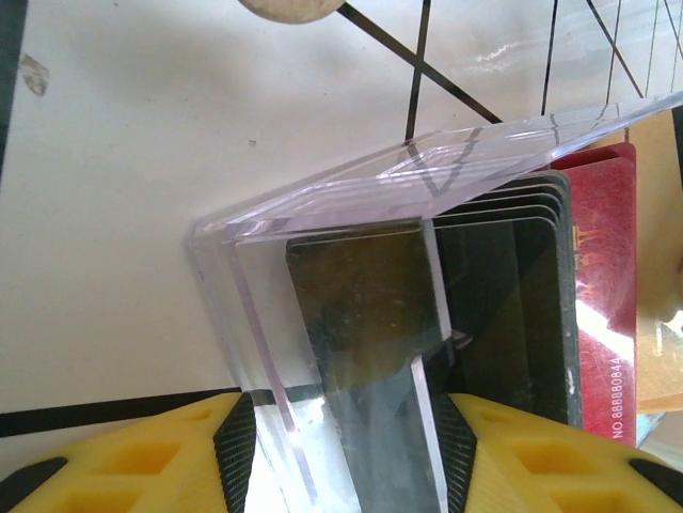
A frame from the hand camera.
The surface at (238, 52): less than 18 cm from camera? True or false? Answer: true
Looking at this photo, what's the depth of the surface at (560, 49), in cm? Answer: Maybe 21.3 cm.
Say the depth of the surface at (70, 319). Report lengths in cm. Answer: It's roughly 7.3 cm from the lens.
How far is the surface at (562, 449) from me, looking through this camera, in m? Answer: The camera is 0.070 m from the surface at (562, 449).
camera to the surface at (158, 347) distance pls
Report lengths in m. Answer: Its depth is about 0.084 m.
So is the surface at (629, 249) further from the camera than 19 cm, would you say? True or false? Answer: false
